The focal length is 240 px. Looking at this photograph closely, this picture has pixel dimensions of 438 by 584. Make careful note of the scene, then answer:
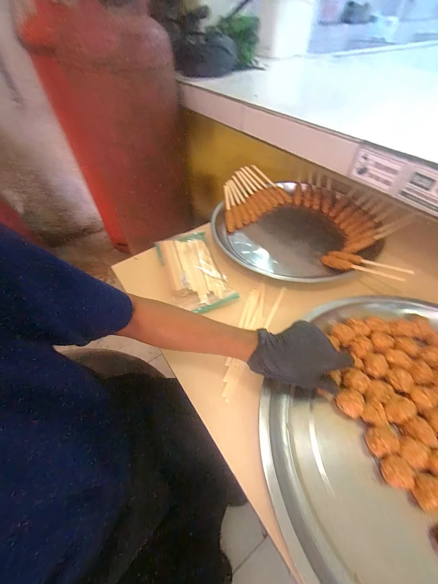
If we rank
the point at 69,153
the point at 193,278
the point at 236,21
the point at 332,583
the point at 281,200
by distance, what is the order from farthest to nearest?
the point at 69,153 > the point at 236,21 > the point at 281,200 > the point at 193,278 > the point at 332,583

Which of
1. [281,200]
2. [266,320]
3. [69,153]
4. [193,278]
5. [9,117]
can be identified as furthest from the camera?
[69,153]

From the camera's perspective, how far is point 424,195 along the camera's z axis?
1.460 ft

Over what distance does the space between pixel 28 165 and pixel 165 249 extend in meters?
1.29

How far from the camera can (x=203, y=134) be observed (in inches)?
42.86

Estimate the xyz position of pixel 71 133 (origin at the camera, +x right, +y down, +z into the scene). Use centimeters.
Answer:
(-78.9, -84.6, 127.0)

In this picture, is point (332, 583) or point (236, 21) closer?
point (332, 583)

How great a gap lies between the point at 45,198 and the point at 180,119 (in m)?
1.04

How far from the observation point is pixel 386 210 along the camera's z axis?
2.086 ft

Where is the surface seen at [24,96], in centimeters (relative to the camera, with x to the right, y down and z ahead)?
(-90.3, -91.0, 110.5)

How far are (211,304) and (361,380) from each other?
29.6 cm

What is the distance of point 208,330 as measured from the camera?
0.36 meters

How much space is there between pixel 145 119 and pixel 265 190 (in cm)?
65.9

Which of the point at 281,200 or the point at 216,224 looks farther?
the point at 281,200

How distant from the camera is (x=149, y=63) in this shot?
788mm

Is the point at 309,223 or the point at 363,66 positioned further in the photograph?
the point at 363,66

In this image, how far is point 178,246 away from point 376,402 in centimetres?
51.2

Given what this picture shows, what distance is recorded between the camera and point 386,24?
164.3 centimetres

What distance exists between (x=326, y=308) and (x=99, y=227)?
172.3 centimetres

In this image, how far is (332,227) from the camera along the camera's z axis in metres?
0.67

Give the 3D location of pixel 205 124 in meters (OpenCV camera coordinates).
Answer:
(-0.060, -0.721, 1.023)

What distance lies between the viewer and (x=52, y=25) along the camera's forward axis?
885 millimetres

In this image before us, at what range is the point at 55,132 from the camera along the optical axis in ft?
3.97
